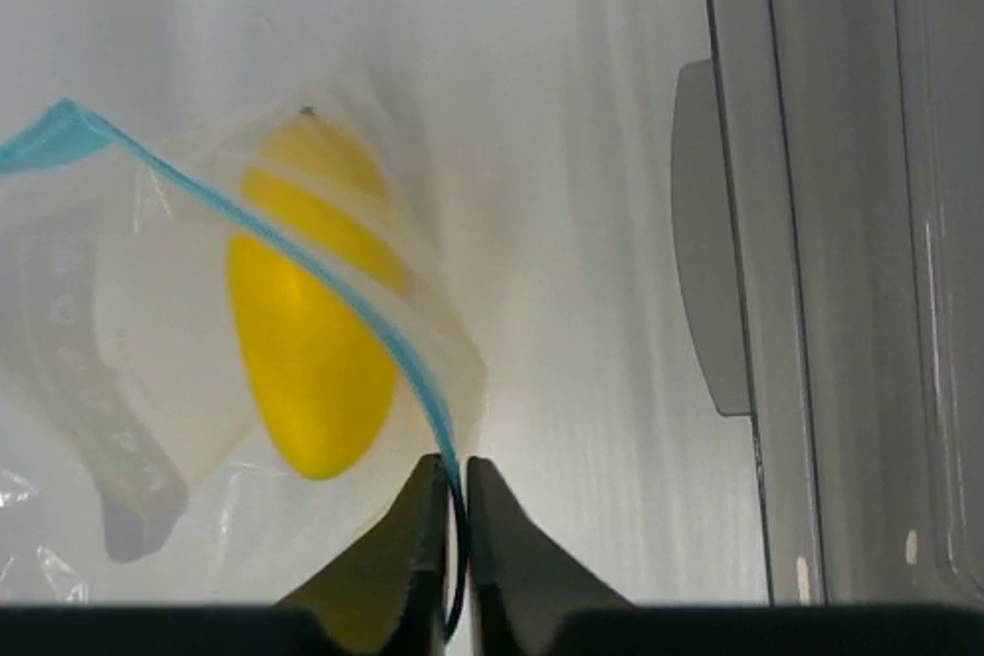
[request] Which half of the photo should I crop off to keep the yellow fruit located at <319, 367>, left or right?
[reply] Right.
[request] A crop window starts centred on the image; to bring it closer to the bag located at <125, 367>, should it slide left or right?
[reply] Left.
[request] Would it be wrong to say the part of the bag located at <125, 367> is in the left half of the picture?
[reply] No.
